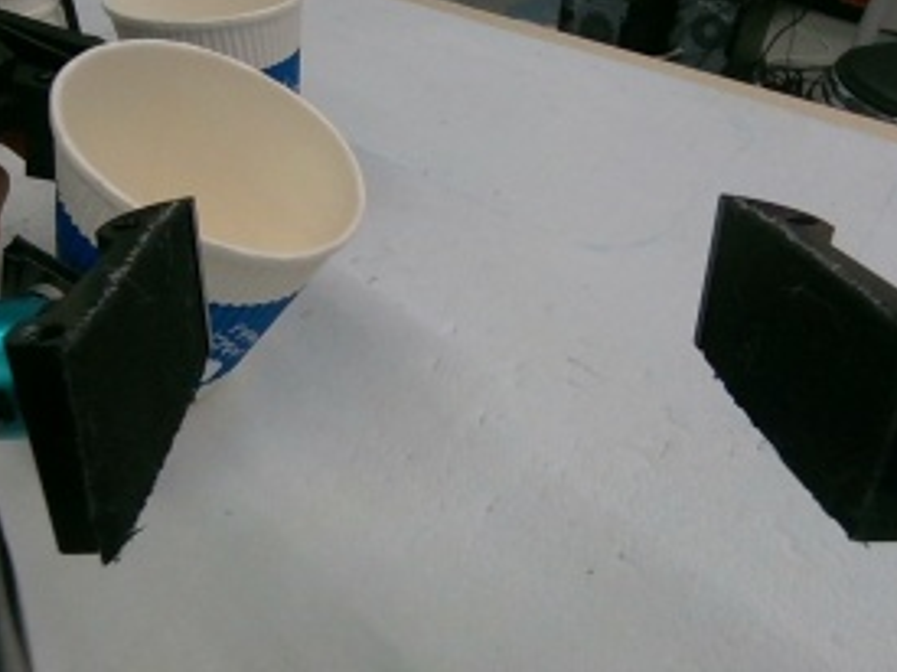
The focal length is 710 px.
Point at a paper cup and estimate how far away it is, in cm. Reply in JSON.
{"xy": [181, 125], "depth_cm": 20.1}
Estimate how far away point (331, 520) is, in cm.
20.1
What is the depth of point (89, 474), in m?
0.07
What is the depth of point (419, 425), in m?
0.23
